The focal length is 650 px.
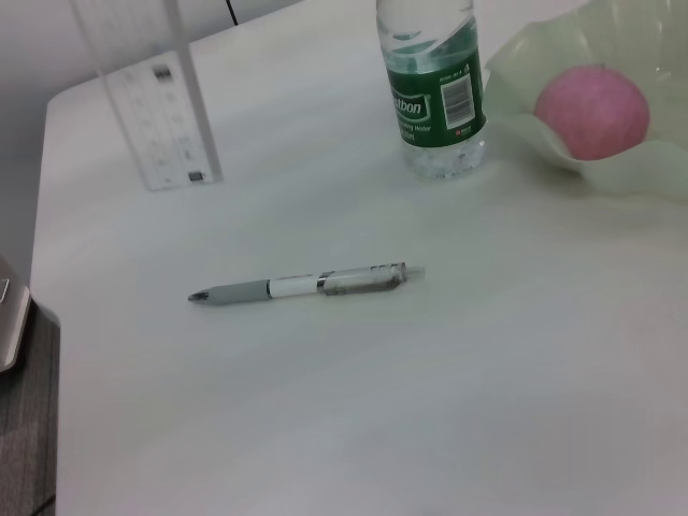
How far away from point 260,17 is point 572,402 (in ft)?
2.141

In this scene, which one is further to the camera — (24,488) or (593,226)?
(24,488)

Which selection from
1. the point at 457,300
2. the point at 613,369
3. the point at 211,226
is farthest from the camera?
the point at 211,226

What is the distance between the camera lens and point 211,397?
0.352m

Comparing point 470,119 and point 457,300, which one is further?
point 470,119

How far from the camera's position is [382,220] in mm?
433

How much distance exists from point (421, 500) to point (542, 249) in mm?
166

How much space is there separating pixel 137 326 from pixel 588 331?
26.7cm

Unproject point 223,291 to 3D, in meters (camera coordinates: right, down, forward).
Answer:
(-0.080, 0.020, 0.407)

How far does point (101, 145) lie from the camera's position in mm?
626

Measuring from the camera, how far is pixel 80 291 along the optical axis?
454mm

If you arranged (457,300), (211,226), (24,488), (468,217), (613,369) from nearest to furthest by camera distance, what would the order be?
1. (613,369)
2. (457,300)
3. (468,217)
4. (211,226)
5. (24,488)

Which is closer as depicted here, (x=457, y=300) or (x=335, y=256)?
(x=457, y=300)

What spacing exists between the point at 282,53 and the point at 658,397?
0.537 m

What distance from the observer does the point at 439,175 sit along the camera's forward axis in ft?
1.473

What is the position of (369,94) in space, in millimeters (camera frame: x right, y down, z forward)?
(16, -147, 575)

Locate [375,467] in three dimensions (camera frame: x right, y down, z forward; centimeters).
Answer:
(1.1, 9.4, 29.6)

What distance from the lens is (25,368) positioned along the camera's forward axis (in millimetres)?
1554

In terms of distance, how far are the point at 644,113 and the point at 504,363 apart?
182 millimetres

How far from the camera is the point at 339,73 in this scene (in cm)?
62.4

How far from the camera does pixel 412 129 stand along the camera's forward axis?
16.91 inches

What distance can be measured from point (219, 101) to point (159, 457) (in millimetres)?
402

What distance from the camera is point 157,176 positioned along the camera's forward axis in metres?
0.555
